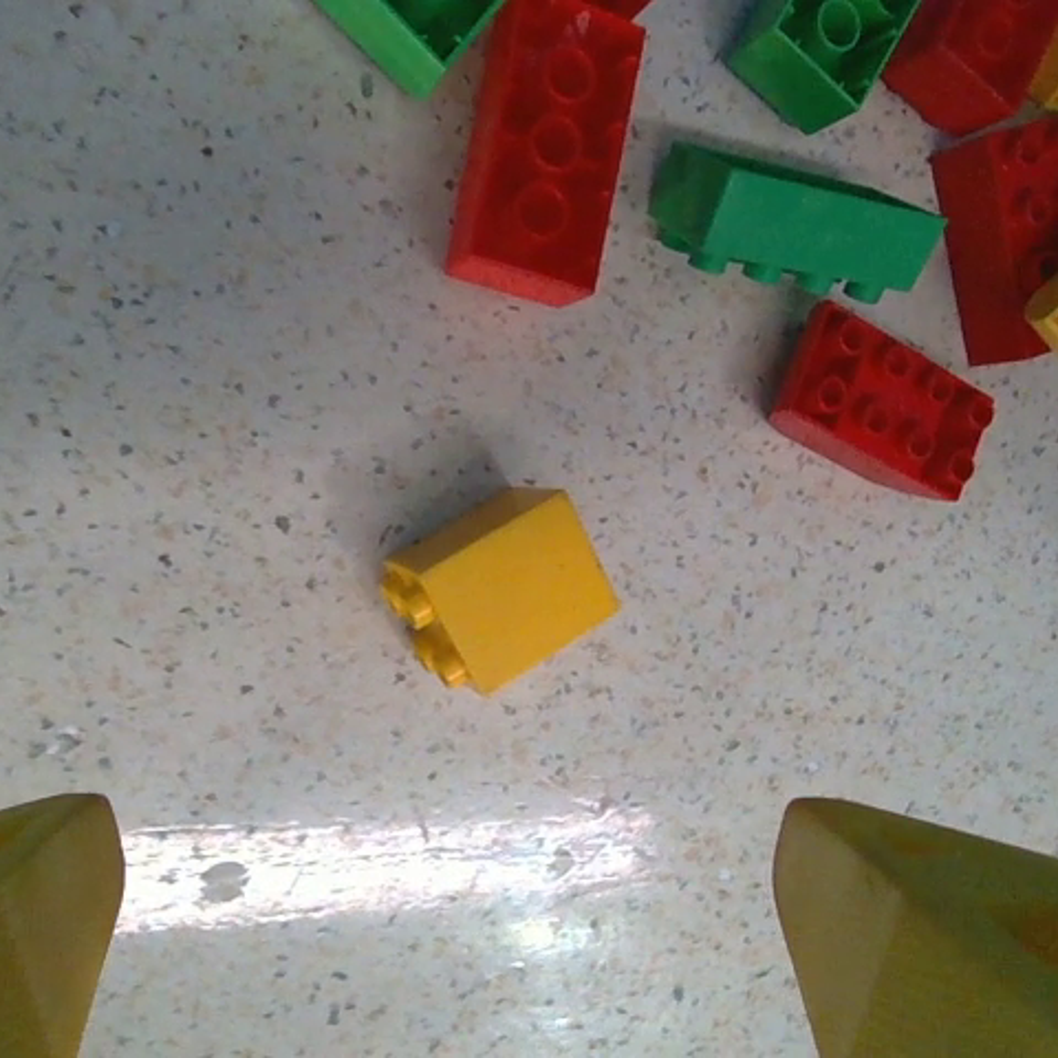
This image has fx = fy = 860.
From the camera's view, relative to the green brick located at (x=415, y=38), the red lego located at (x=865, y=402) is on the right.
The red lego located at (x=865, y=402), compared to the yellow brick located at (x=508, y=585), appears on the right side in the image.
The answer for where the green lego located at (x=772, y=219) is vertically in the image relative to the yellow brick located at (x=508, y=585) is up.
